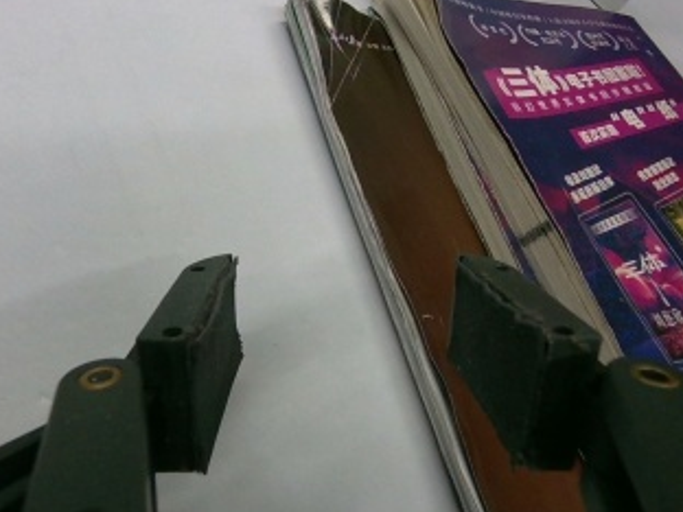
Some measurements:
greater camera distance (the point at <281, 451>, the purple magazine near <631, 180>) - The purple magazine near <631, 180>
farther from lens, the point at <176, 313> or the point at <95, 82> - The point at <95, 82>
the point at <211, 434> or the point at <638, 167> nearer camera - The point at <211, 434>
range to the point at <204, 246> - 13.4 centimeters
